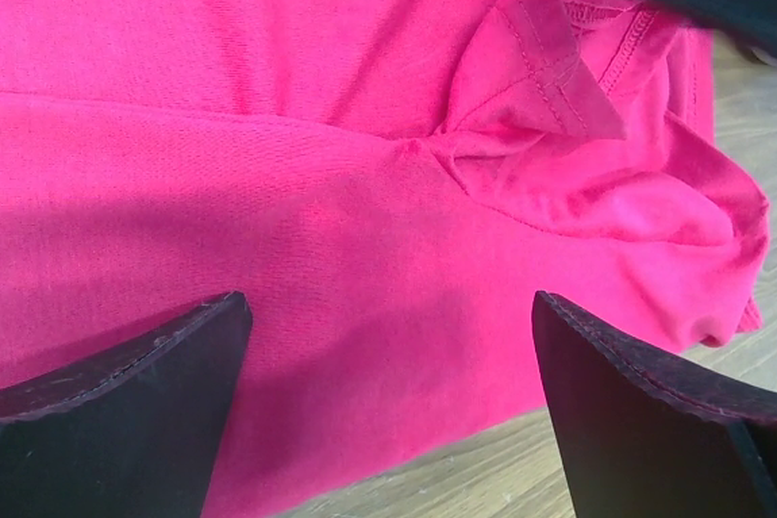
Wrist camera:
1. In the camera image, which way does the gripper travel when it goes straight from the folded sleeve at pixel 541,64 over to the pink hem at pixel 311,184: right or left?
left
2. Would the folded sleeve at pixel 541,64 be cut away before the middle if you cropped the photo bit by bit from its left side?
no
